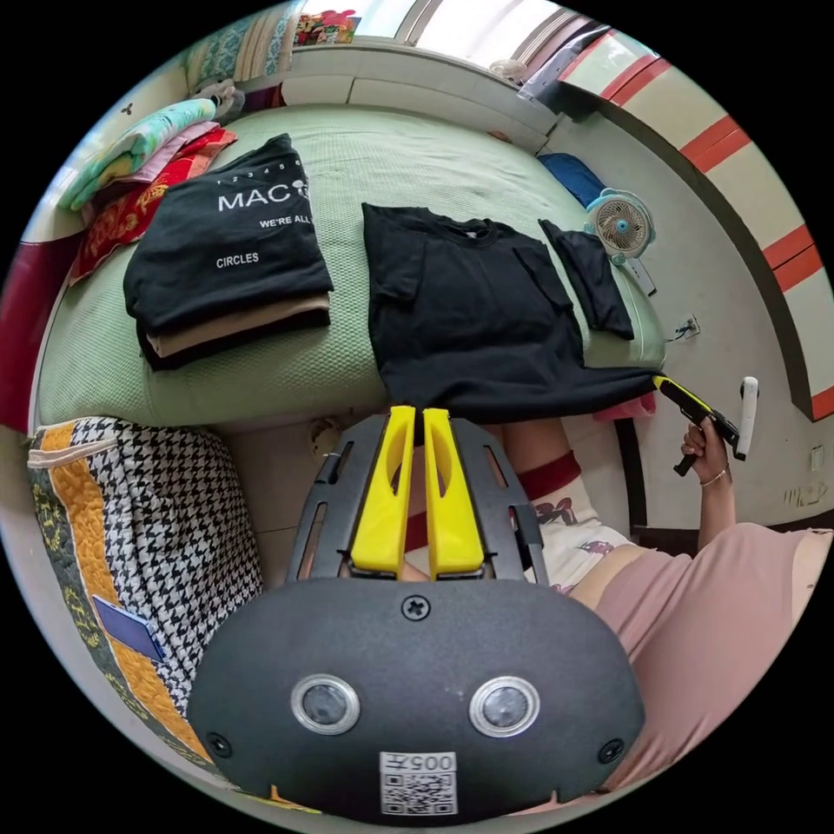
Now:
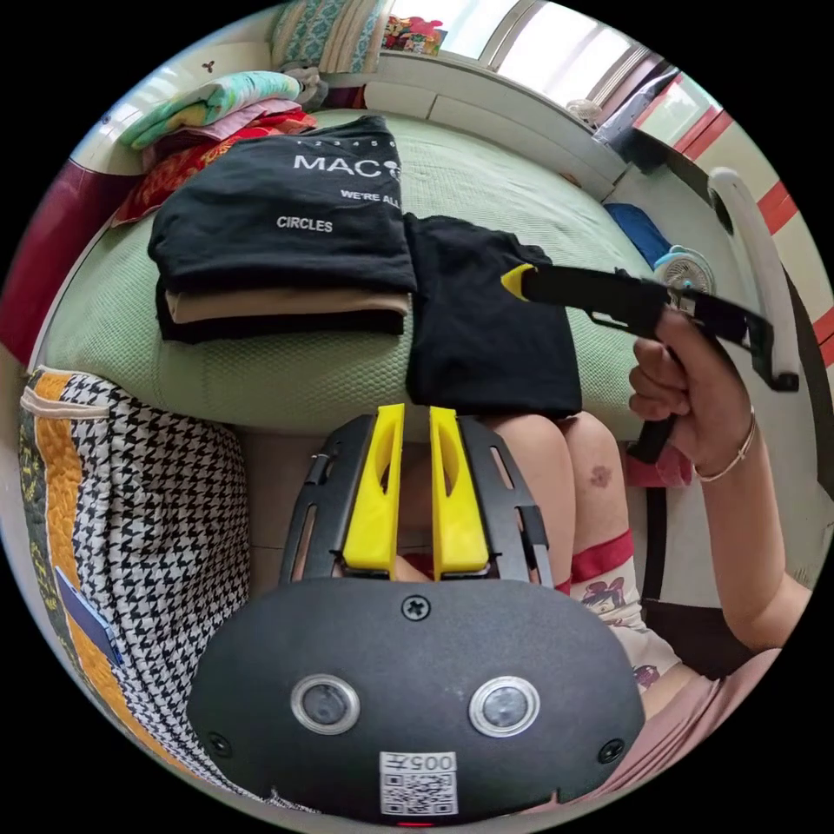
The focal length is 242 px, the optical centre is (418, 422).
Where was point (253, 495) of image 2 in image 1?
[246, 487]
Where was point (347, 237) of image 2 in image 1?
[272, 261]
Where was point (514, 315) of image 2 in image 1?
[424, 287]
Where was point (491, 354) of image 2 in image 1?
[404, 324]
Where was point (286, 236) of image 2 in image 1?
[225, 274]
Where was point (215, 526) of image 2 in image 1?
[219, 517]
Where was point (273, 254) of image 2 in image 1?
[220, 291]
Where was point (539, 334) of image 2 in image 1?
[448, 298]
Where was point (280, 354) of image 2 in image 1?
[242, 361]
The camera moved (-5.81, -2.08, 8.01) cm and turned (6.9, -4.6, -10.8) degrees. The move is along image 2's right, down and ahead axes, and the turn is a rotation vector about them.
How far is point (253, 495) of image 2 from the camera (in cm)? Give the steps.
In image 1: (246, 487)
Lens distortion: too large to triangulate
Depth ≈ 55.2 cm
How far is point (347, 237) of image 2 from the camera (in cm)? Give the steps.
In image 1: (272, 261)
Lens distortion: too large to triangulate
Depth ≈ 20.0 cm
